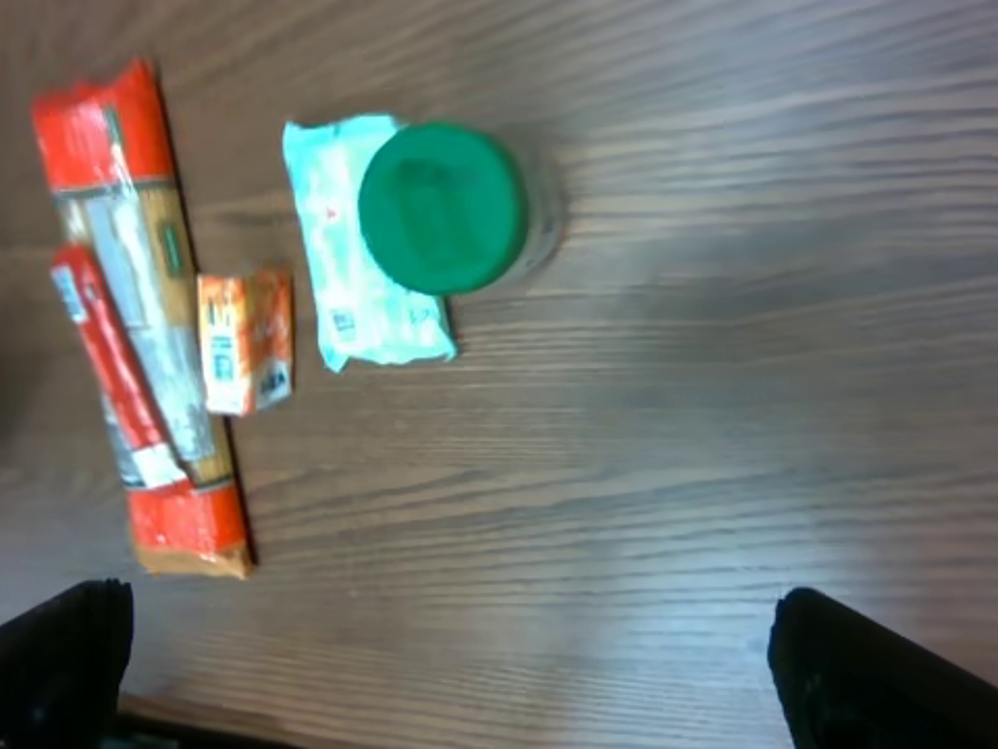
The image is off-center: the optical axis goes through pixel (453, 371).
Prompt: Using camera axes x right, y down, z forward, what displacement in cm would take the gripper's fingertips to the pasta package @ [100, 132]?
Response: -19.4, -16.7, 27.4

Prompt: Express the jar's location in a fingertip-centered frame whose axes match the camera (x right, y down, z forward). Units: cm.
Response: 0.4, -9.5, 15.9

